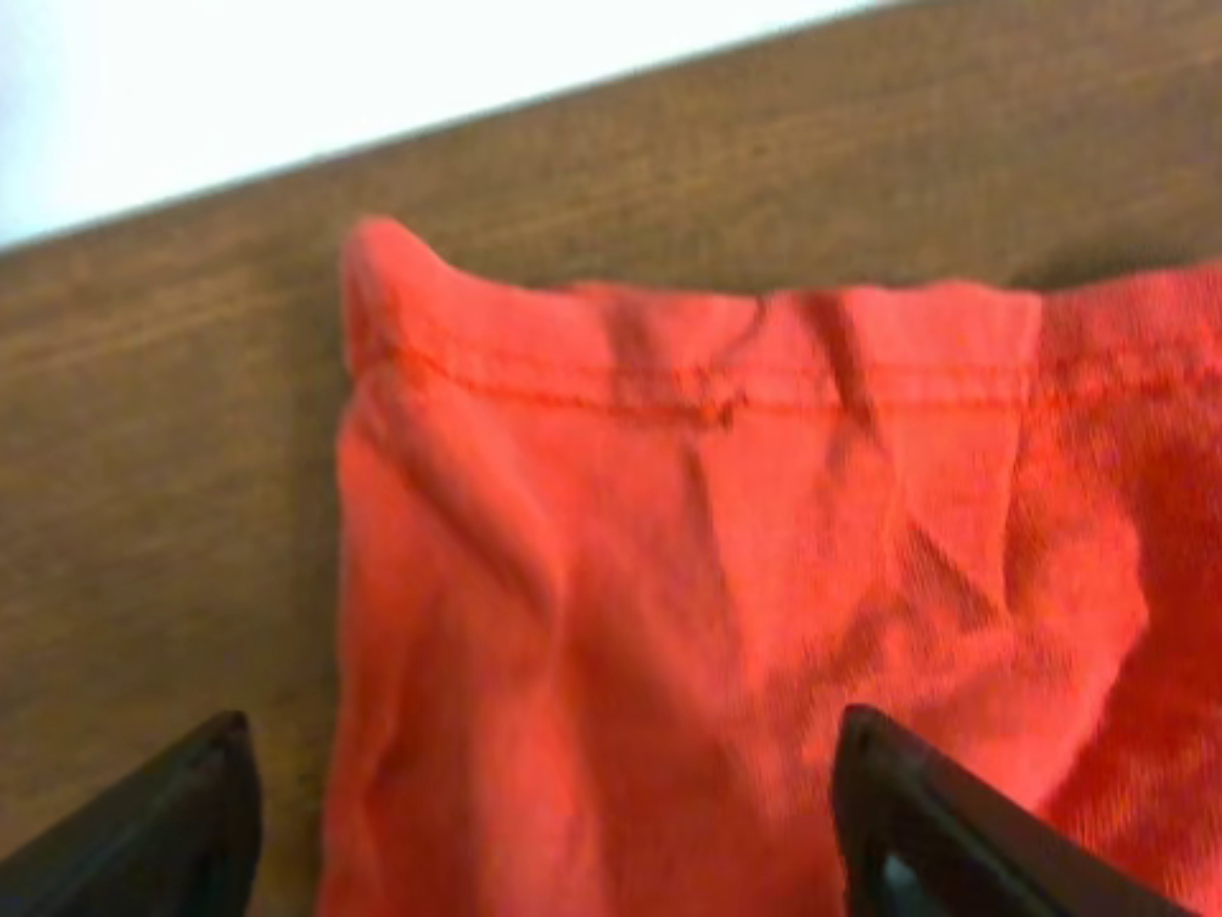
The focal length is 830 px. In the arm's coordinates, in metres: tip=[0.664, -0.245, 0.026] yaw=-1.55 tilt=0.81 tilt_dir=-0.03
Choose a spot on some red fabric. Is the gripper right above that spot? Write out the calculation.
Red fabric: pixel (966, 505)
Spot straight below the gripper: (534, 755)
Offset right in the picture ≈ 0.069 m
Offset up in the picture ≈ 0.039 m
Picture right, in the arm's axes = (cos(yaw), sin(yaw)) = (cos(-1.55), sin(-1.55)) = (0.021, -1.000)
Picture up, in the arm's axes = (-sin(yaw), cos(yaw)) = (1.000, 0.021)
Move = offset right × picture right + offset up × picture up = 0.069 × (0.021, -1.000) + 0.039 × (1.000, 0.021) = (0.040, -0.068) m
Goal = tip + move = (0.664, -0.245) + (0.040, -0.068) = (0.704, -0.313) m
Distance to move = √(0.040² + (-0.068)²) = 0.079 m
Lined up (within 0.02 m)? 0.079 ≥ 0.02, so no
